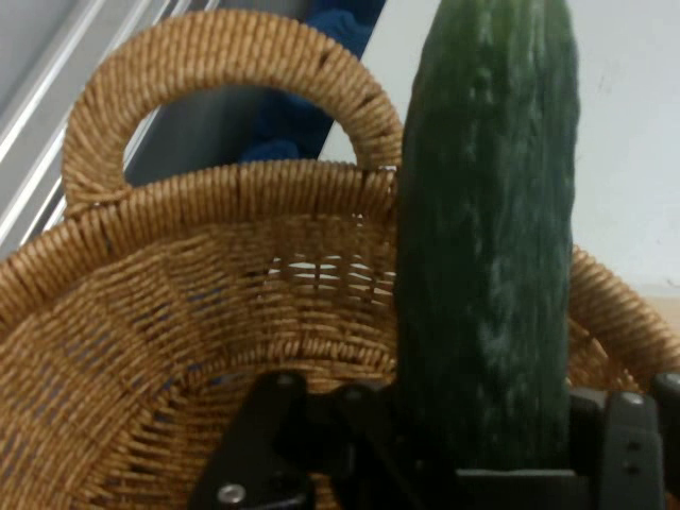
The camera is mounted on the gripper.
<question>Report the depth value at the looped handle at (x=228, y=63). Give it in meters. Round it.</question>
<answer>0.18 meters</answer>
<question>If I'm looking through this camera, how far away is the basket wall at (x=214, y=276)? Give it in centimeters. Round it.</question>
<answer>24 centimeters</answer>
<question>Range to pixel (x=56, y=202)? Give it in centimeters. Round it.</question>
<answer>38 centimeters</answer>
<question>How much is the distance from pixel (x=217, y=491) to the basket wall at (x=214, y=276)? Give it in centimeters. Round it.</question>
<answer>14 centimeters</answer>
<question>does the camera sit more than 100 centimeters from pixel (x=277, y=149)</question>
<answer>No</answer>
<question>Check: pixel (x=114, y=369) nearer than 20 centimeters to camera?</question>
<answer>No</answer>
